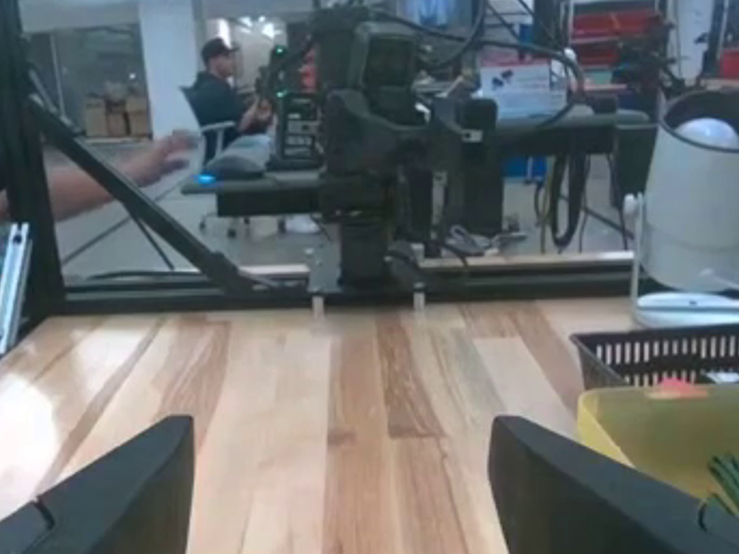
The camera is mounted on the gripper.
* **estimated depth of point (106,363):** 62.6 cm
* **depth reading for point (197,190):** 121.3 cm
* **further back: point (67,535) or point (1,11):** point (1,11)
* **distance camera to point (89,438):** 49.1 cm
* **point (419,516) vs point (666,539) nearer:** point (666,539)
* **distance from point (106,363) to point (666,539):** 62.2 cm
